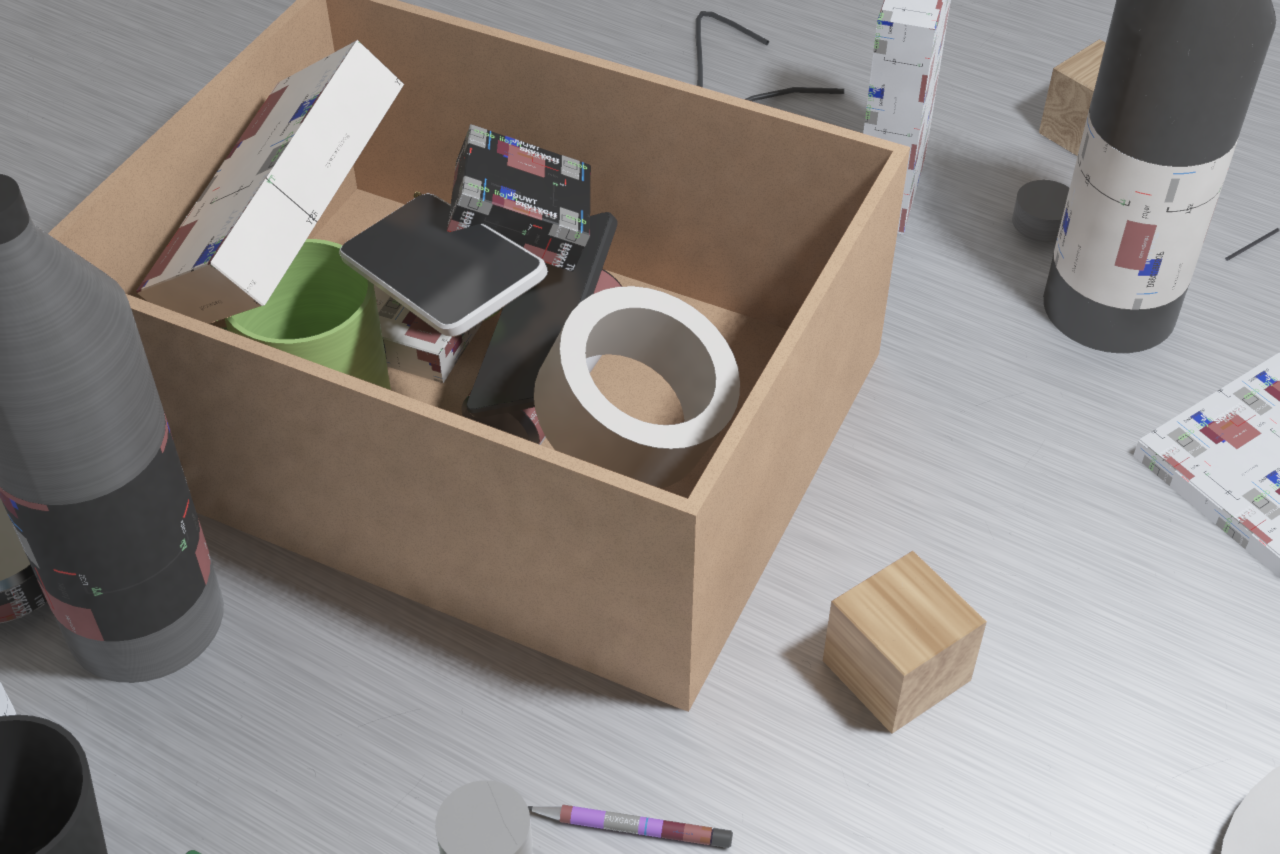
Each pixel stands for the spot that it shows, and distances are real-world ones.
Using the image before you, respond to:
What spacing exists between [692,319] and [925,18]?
268 mm

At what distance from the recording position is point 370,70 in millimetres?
959

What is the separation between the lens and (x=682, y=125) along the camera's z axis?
101.2 cm

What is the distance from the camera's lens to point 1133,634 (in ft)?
3.072

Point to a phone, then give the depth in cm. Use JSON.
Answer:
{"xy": [442, 265], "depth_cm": 93.5}

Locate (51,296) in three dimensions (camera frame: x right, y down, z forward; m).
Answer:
(-0.260, -0.058, 0.737)

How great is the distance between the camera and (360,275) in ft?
3.276

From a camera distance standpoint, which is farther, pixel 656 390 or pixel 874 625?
pixel 656 390

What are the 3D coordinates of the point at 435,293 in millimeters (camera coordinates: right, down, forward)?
(-112, -73, 915)

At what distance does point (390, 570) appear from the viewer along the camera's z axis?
0.941 m

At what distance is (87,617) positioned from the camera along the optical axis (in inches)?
34.30

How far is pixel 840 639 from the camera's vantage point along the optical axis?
89.4 cm

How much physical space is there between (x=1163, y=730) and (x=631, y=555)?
0.311 m

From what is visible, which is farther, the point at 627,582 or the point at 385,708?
the point at 385,708

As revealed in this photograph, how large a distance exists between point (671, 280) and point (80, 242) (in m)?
0.380

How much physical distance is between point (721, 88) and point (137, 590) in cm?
62.5

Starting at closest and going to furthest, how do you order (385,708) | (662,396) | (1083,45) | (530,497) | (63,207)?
(530,497) < (385,708) < (662,396) < (63,207) < (1083,45)

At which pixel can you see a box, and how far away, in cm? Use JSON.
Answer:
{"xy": [906, 81], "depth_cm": 106.7}

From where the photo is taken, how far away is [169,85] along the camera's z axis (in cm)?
127.6
